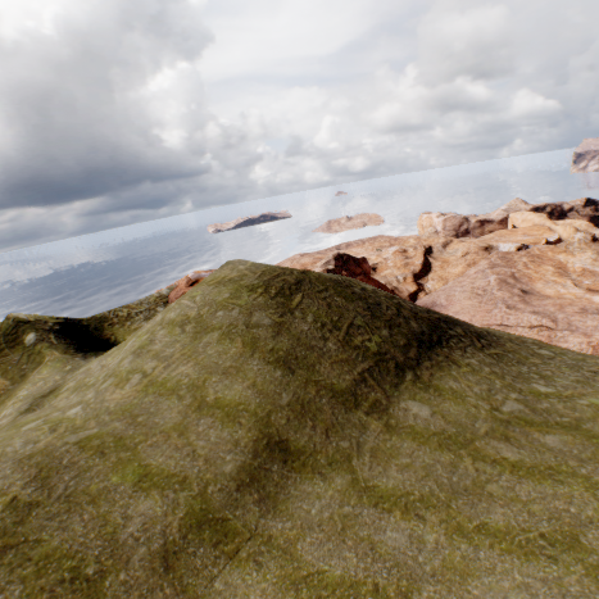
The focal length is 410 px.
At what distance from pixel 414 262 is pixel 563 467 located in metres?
49.6

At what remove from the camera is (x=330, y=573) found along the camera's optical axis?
10130 millimetres

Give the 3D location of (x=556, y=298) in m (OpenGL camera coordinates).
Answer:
(24.36, 0.13, -37.48)

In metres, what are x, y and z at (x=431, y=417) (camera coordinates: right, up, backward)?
(4.84, -4.23, -15.15)

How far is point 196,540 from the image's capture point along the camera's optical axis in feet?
37.0

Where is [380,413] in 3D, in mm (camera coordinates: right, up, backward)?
(2984, -4086, -15252)

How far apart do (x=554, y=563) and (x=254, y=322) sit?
12869mm

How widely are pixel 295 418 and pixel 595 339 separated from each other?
23720mm

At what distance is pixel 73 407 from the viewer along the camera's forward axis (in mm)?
17672

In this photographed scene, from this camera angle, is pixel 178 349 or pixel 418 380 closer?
pixel 418 380

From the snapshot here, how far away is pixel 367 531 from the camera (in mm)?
11081

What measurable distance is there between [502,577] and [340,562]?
3.56 meters

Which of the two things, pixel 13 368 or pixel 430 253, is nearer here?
pixel 13 368

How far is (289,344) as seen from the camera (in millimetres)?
17721

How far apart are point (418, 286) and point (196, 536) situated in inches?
1840

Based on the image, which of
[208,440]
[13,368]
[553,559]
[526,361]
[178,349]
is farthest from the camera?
[13,368]

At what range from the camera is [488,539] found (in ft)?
33.9

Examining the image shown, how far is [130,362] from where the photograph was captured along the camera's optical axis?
19.3m

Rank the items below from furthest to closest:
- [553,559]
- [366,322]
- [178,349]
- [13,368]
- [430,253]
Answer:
[430,253]
[13,368]
[366,322]
[178,349]
[553,559]

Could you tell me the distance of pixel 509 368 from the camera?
20.2m

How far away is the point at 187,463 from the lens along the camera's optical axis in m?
13.4

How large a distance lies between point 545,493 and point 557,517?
37.9 inches

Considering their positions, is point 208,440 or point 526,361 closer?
point 208,440
